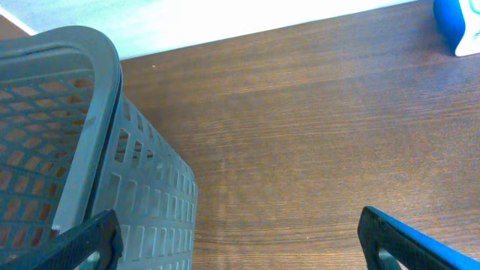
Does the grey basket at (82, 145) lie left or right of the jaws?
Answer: left
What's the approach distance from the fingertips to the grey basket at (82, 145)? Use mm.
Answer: around 58 mm
